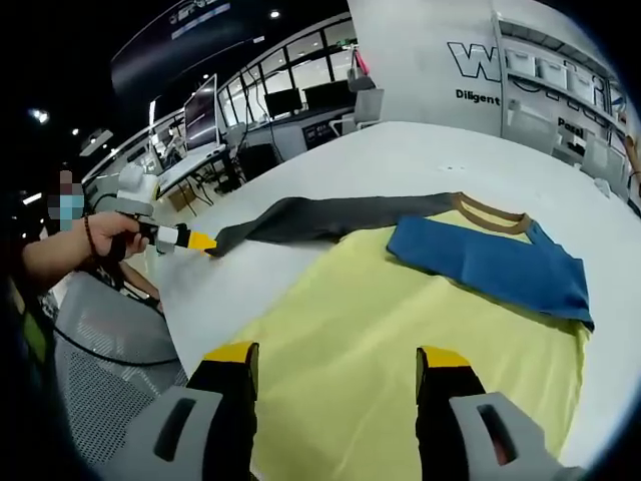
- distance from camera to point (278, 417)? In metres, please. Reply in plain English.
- Looking through the camera, point (278, 417) is about 0.131 m away.
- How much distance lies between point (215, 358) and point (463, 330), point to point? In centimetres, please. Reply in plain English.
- The estimated distance from point (463, 330) to point (215, 358) is 19.3 cm.
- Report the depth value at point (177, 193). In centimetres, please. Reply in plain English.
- The camera is separated from point (177, 193) by 294.0 cm.
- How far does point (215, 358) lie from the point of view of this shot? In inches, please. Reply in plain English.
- From where the picture was taken, point (215, 358) is about 3.3 in away.
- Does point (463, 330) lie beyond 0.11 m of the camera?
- yes
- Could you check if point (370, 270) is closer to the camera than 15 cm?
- no
